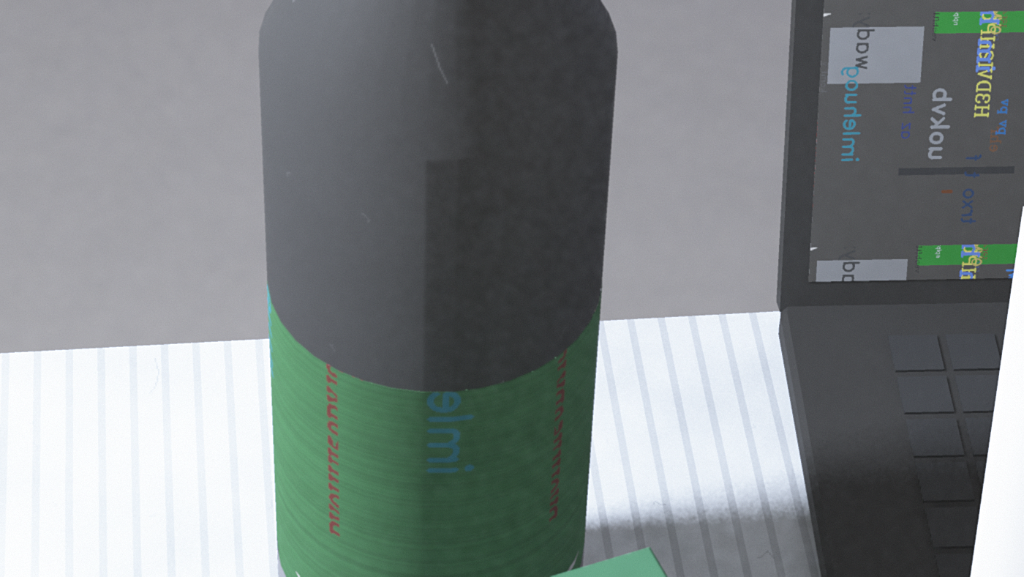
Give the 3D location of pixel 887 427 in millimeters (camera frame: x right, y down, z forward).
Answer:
(119, 44, 940)

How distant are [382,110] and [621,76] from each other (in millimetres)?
1553

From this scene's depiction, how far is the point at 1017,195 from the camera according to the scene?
96.7cm

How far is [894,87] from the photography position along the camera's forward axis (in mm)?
949

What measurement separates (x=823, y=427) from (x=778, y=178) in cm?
122.8

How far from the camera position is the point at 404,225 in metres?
0.709

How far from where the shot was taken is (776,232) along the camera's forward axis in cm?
211.5

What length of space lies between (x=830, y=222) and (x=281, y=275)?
0.271 meters

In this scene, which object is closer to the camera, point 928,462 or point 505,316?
point 505,316

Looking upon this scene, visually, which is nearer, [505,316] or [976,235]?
[505,316]

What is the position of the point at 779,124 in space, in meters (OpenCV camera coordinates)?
(0.199, -0.121, 2.201)

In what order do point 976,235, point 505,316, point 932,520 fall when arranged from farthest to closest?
point 976,235 > point 932,520 > point 505,316

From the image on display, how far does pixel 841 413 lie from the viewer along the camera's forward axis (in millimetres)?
944

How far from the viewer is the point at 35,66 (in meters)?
2.225

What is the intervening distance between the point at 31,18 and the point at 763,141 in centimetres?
56.8

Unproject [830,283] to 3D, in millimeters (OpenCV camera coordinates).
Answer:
(105, -2, 977)

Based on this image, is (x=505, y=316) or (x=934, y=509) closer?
(x=505, y=316)

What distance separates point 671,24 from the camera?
228.4cm

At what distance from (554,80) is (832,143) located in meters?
0.272

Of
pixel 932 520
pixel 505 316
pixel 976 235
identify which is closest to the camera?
pixel 505 316

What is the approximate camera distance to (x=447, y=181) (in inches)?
27.50

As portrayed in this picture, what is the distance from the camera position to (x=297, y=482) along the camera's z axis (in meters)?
0.797

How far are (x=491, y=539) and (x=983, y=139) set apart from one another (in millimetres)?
258
